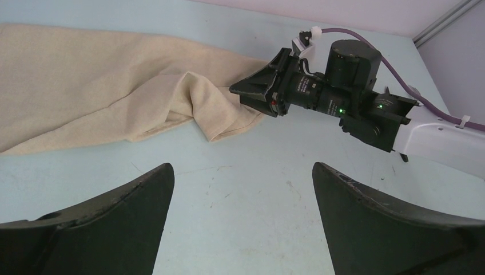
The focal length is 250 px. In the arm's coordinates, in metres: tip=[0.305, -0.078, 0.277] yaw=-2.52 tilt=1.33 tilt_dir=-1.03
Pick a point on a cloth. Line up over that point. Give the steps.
Cloth: pixel (100, 87)
Going straight down, the gripper lands at: (188, 220)
Offset right in the image ≈ -0.167 m
Offset up in the image ≈ 0.207 m
Image right, in the arm's axes = (cos(yaw), sin(yaw)) = (cos(-2.52), sin(-2.52)) = (-0.813, -0.582)
Image up, in the arm's axes = (-sin(yaw), cos(yaw)) = (0.582, -0.813)
Move = offset right × image right + offset up × image up = -0.167 × (-0.813, -0.582) + 0.207 × (0.582, -0.813) = (0.256, -0.071) m
New position = tip + move = (0.305, -0.078) + (0.256, -0.071) = (0.561, -0.149) m
Distance to move = √(0.256² + (-0.071)²) = 0.266 m
Lined up to begin with (within 0.02 m)? 0.266 ≥ 0.02, so no
